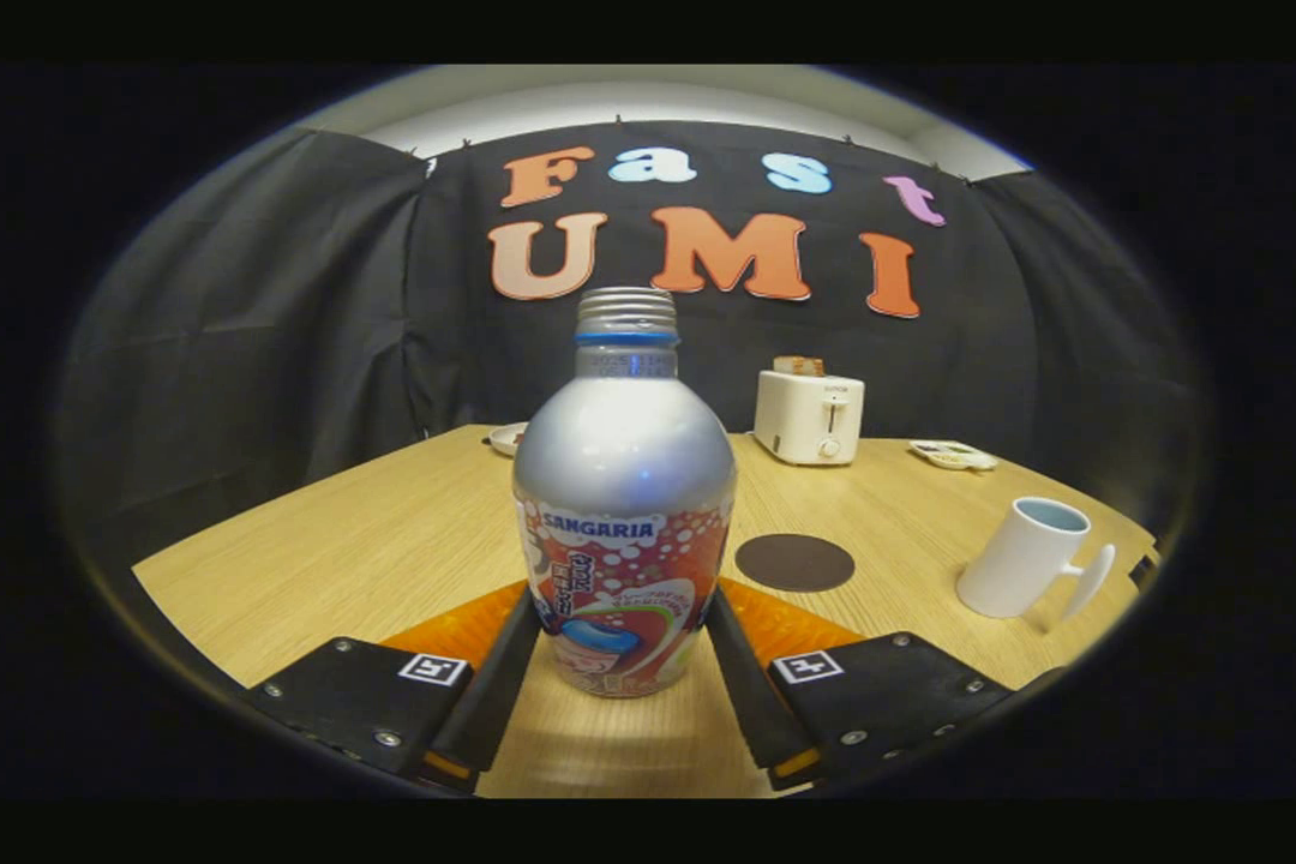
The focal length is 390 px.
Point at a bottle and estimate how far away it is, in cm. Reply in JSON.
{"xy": [623, 503], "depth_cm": 9.7}
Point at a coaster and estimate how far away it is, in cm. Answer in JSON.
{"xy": [795, 563], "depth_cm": 26.3}
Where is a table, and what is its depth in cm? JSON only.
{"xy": [363, 540], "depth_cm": 28.6}
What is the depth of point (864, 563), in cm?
25.1
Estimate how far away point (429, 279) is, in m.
0.82
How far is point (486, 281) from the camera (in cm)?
81.4
